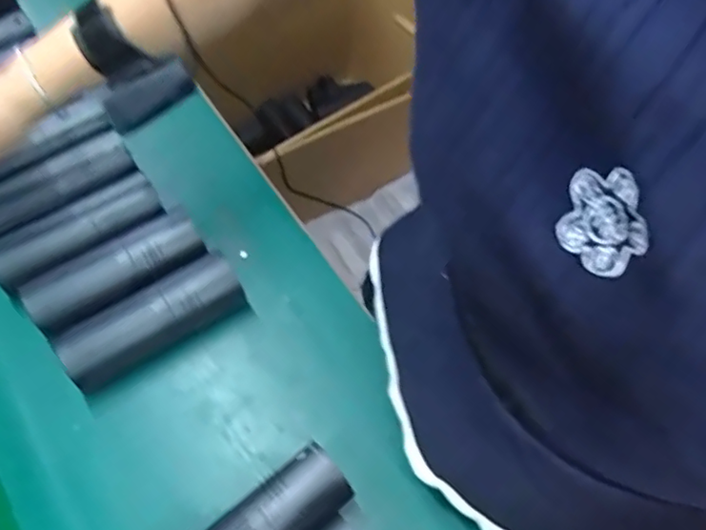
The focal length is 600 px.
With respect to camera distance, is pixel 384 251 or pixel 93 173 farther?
pixel 93 173

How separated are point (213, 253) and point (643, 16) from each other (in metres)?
0.426

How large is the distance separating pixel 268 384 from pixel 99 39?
0.318 metres

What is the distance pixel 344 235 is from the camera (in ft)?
4.155

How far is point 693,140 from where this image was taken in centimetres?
17.7

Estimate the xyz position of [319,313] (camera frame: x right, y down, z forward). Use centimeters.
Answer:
(-3.3, 4.7, 58.7)

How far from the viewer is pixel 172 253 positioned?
1.804 feet

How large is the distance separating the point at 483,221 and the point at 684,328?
8.1 cm

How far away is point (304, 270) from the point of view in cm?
60.4

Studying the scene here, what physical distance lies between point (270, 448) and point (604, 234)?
1.287ft

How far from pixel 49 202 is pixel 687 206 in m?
0.550

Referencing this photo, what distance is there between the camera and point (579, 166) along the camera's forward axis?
20.9cm

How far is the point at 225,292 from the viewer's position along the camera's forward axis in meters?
0.540

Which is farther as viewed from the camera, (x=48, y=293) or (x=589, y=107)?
(x=48, y=293)

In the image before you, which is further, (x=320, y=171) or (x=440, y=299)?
(x=320, y=171)

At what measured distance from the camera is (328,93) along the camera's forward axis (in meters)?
1.574

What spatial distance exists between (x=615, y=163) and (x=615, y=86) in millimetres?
24

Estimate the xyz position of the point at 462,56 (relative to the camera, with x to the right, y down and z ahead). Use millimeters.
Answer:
(43, -82, 240)

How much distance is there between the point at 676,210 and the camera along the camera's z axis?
18.1 cm

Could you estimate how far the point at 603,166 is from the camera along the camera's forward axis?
0.654 feet

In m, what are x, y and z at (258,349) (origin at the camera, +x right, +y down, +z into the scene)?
(-0.088, 0.079, 0.555)

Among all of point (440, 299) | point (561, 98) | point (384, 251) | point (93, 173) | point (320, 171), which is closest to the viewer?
point (561, 98)

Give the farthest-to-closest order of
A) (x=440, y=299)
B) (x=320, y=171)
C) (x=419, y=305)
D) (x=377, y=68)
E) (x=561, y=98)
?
(x=377, y=68) > (x=320, y=171) > (x=419, y=305) > (x=440, y=299) > (x=561, y=98)
